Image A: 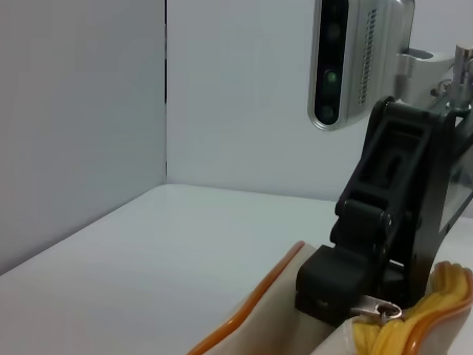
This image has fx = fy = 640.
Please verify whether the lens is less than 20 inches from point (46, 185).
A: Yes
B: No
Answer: B
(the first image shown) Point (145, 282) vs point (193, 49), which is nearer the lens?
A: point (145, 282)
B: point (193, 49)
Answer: A
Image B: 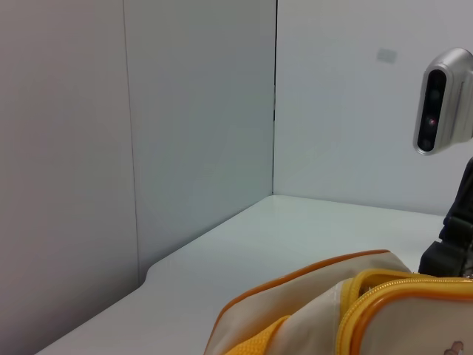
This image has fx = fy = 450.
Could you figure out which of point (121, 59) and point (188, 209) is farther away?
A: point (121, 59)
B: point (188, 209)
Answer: B
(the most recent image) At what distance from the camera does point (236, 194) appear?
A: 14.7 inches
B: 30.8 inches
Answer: B
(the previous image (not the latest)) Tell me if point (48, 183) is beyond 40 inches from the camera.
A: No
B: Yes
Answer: A
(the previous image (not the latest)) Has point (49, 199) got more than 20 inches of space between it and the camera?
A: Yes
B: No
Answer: A
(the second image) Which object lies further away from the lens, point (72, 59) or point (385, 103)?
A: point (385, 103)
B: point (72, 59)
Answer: A
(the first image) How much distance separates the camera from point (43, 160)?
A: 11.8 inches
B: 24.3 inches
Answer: B
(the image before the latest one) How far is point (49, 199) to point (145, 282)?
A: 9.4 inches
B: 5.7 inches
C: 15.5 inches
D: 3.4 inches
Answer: B
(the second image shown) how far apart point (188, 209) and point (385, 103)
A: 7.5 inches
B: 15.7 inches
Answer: B
